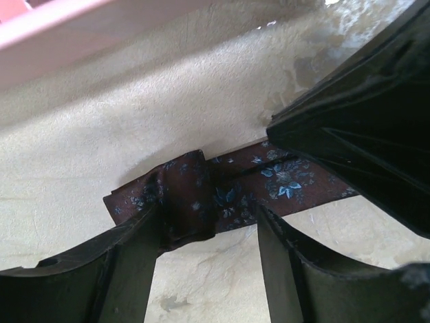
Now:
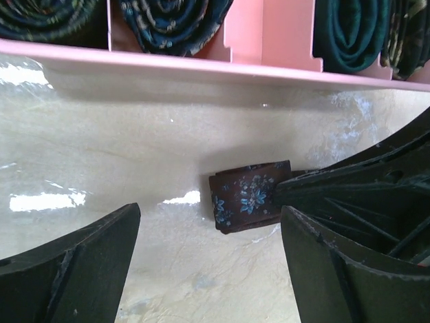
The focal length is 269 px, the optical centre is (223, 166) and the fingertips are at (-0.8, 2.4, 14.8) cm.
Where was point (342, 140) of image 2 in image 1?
[331, 63]
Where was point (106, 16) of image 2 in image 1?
out of view
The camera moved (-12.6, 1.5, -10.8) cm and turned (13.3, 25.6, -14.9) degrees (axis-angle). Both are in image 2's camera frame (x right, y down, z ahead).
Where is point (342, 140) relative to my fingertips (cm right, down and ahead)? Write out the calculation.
Same point in image 1: (331, 63)
Lens distortion: small
Without the rotation = (331, 63) rotated by (-13.3, -25.6, 14.9) degrees = (216, 148)
Shift in x = 216 - 342 = -126 px
Pixels from centre = 216 - 223 = -7 px
Depth = (focal length · move right - pixels from centre · move ahead) / shift = (269 · (-12.6) - (-7) · (-10.8)) / (-126) = (-3389.4 - 75.6) / (-126) = -3465 / (-126) = 27.5 cm
Right of the camera = (x - centre x) · depth / focal length = (342 - 223) · 27.5 / 269 = 12.2 cm
Down from the camera = (y - centre y) · depth / focal length = (140 - 166) · 27.5 / 269 = -2.7 cm
Offset = (right, down, depth) - fingertips = (12.2, -2.7, 27.5) - (-0.8, 2.4, 14.8) = (13.0, -5.1, 12.7) cm
Would the fingertips close on that exact spot? no
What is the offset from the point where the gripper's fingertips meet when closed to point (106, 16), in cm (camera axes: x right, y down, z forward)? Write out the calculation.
Same point in image 1: out of view, so can't triangulate
Depth ≈ 12.9 cm
Right of the camera = (x - centre x) · depth / focal length = (106 - 223) · 12.9 / 269 = -5.6 cm
Down from the camera = (y - centre y) · depth / focal length = (16 - 166) · 12.9 / 269 = -7.2 cm
Offset = (right, down, depth) - fingertips = (-5.6, -7.2, 12.9) - (-0.8, 2.4, 14.8) = (-4.8, -9.6, -1.9) cm
Would the fingertips close on that exact spot? no
